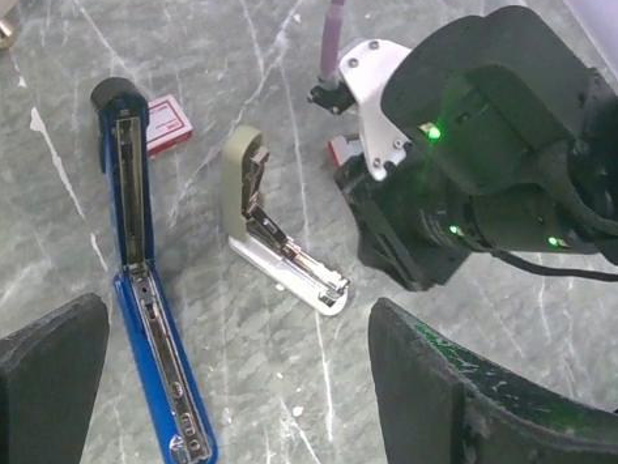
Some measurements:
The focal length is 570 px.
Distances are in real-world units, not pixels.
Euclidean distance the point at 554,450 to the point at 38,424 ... 85 millimeters
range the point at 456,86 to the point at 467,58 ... 12 millimeters
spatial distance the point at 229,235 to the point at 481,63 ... 254 millimeters
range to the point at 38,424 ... 98 millimeters
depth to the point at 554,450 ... 58 millimeters
